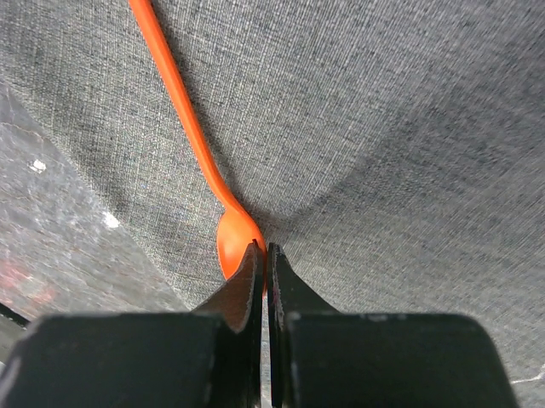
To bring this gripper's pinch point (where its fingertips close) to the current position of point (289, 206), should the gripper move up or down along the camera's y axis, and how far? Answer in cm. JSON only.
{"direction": "up", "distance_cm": 2.0}

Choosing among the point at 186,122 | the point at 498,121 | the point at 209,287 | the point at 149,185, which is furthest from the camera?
the point at 209,287

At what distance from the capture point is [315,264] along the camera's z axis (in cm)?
16.2

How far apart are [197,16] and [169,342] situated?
112 millimetres

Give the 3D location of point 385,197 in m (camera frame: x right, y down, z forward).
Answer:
(0.045, -0.003, 0.131)

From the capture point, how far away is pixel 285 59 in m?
0.112

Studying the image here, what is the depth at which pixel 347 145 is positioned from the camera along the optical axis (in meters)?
0.124

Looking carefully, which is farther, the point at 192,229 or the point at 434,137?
the point at 192,229

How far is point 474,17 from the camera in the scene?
0.092 metres

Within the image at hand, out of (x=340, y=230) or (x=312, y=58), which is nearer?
(x=312, y=58)

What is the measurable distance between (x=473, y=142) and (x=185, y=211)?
0.126 meters

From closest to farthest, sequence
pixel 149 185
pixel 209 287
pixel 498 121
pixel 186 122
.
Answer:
pixel 498 121
pixel 186 122
pixel 149 185
pixel 209 287

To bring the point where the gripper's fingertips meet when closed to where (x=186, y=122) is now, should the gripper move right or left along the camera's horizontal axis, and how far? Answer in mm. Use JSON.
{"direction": "left", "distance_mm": 31}

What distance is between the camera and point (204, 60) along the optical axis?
4.74 inches

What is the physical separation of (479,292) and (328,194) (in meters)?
0.080

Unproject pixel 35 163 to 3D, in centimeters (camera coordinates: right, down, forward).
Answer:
(-12.7, -2.2, 17.8)

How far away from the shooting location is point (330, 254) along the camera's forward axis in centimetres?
15.6

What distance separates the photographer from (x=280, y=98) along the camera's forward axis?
4.74 inches

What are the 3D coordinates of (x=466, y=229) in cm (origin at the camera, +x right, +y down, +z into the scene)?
(7.6, 1.0, 12.9)

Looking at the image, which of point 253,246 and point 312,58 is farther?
point 253,246

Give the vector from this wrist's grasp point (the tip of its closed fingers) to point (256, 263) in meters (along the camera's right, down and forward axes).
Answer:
(-0.003, 0.000, -0.030)

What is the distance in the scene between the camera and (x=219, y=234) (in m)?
0.161

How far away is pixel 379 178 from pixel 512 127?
0.044 metres

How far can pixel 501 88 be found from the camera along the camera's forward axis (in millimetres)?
99

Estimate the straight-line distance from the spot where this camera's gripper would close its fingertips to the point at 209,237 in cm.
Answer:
3.7

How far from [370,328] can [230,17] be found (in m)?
0.109
